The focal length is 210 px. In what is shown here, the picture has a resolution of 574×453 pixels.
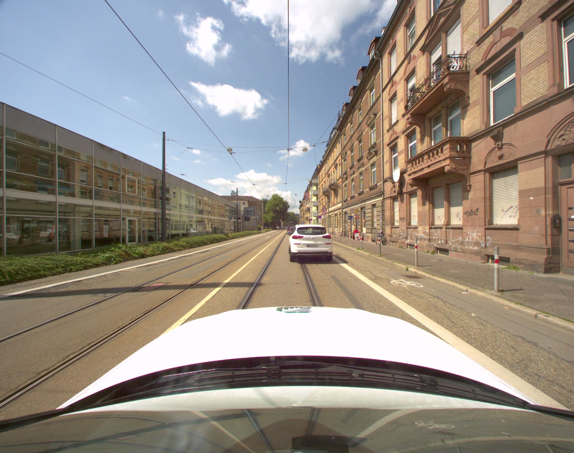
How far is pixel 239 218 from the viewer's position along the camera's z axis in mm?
56363

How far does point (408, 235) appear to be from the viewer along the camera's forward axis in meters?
13.2

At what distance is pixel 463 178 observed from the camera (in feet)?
28.8

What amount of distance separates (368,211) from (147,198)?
1986 cm

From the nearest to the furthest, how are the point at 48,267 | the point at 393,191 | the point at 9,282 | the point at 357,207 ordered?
the point at 9,282 → the point at 48,267 → the point at 393,191 → the point at 357,207

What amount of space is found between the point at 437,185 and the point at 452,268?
16.8 ft

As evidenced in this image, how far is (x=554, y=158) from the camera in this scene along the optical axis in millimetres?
6074

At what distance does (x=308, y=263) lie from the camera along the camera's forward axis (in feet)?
29.4

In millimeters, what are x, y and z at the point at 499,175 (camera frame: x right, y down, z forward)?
(7455, -1749, 7670)

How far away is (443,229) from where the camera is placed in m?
10.1

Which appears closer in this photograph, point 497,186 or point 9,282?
point 9,282

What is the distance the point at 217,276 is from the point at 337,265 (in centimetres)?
438

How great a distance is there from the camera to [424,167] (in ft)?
33.4

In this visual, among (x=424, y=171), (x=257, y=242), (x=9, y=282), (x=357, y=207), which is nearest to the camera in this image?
(x=9, y=282)

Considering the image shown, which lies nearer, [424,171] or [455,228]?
[455,228]

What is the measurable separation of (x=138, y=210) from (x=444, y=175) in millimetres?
21345

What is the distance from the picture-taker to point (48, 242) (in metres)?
33.5

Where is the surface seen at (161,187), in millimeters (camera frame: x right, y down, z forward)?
(-12747, -3702, 21150)

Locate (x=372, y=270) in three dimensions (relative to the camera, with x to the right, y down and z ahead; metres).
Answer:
(2.89, 1.59, 7.62)

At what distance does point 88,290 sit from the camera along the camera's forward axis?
5353mm

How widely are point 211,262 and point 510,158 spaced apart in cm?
1166

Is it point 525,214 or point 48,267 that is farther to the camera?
point 48,267

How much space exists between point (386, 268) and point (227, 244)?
15.5 metres
